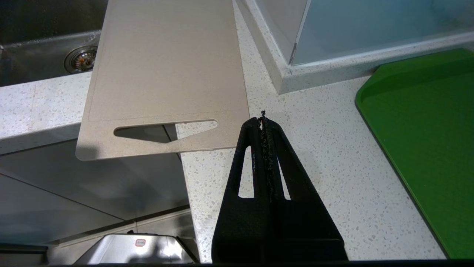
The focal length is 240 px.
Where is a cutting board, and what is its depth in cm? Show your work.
Position in the image: (167, 81)
Edges: (91, 81), (241, 67)
Span in pixels = √((241 − 91)² + (81 − 67)²) = 151 px
Real span ≈ 24.9 cm
Depth = focal length × real span ÷ span in pixels = 240 × 24.9 ÷ 151 = 39.6 cm
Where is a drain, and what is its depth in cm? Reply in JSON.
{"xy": [79, 60], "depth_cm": 69.4}
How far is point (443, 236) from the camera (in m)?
0.28
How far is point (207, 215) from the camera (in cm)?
28.7
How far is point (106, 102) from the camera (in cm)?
36.4
